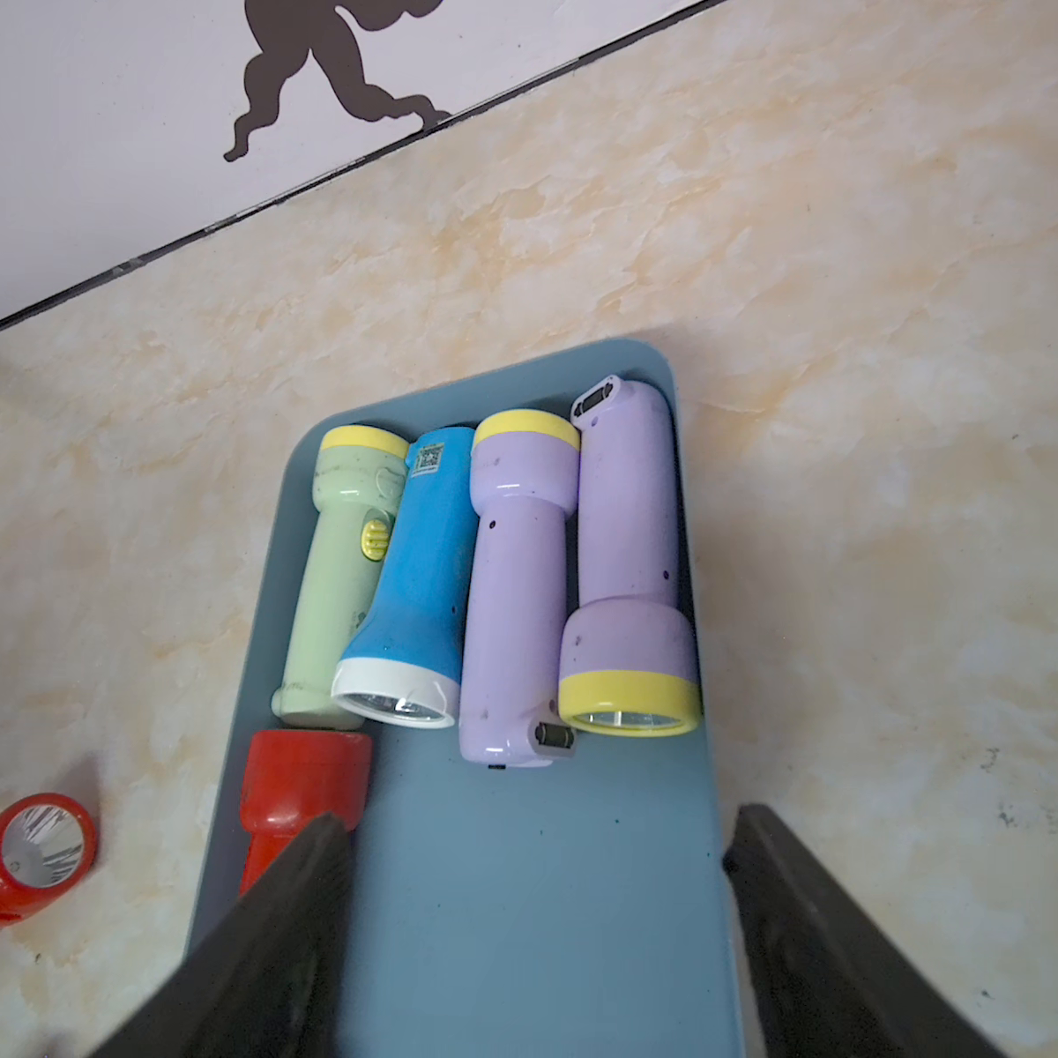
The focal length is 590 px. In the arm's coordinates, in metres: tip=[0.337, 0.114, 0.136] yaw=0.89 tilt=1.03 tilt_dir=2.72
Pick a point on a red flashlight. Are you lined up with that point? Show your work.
Red flashlight: at (28, 857)
Spot straight below the gripper: (693, 865)
Error right in the image ~ -0.292 m
Error up in the image ~ 0.002 m
Image right, in the arm's axes = (cos(yaw), sin(yaw)) = (cos(0.89), sin(0.89)) = (0.629, 0.777)
Image up, in the arm's axes = (-sin(yaw), cos(yaw)) = (-0.777, 0.629)
Move = error right * image right + error up * image up = -0.292 * (0.629, 0.777) + 0.002 * (-0.777, 0.629) = (-0.185, -0.226) m
Target = tip + move = (0.337, 0.114) + (-0.185, -0.226) = (0.152, -0.112) m
Distance to move = sqrt((-0.185)**2 + (-0.226)**2) = 0.292 m
Lined up (within 0.02 m)? 0.292 >= 0.02, so no
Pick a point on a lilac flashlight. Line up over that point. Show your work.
Lilac flashlight: at (517, 733)
Spot straight below the gripper: (693, 865)
Error right in the image ~ -0.045 m
Error up in the image ~ 0.035 m
Image right, in the arm's axes = (cos(yaw), sin(yaw)) = (cos(0.89), sin(0.89)) = (0.629, 0.777)
Image up, in the arm's axes = (-sin(yaw), cos(yaw)) = (-0.777, 0.629)
Move = error right * image right + error up * image up = -0.045 * (0.629, 0.777) + 0.035 * (-0.777, 0.629) = (-0.056, -0.013) m
Target = tip + move = (0.337, 0.114) + (-0.056, -0.013) = (0.281, 0.101) m
Distance to move = sqrt((-0.056)**2 + (-0.013)**2) = 0.057 m
Already lined up (within 0.02 m)? 0.057 >= 0.02, so no
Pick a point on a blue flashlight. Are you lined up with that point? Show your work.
Blue flashlight: at (398, 670)
Spot straight below the gripper: (693, 865)
Error right in the image ~ -0.088 m
Error up in the image ~ 0.056 m
Image right, in the arm's axes = (cos(yaw), sin(yaw)) = (cos(0.89), sin(0.89)) = (0.629, 0.777)
Image up, in the arm's axes = (-sin(yaw), cos(yaw)) = (-0.777, 0.629)
Move = error right * image right + error up * image up = -0.088 * (0.629, 0.777) + 0.056 * (-0.777, 0.629) = (-0.099, -0.033) m
Target = tip + move = (0.337, 0.114) + (-0.099, -0.033) = (0.238, 0.081) m
Distance to move = sqrt((-0.099)**2 + (-0.033)**2) = 0.104 m
Lined up (within 0.02 m)? 0.104 >= 0.02, so no
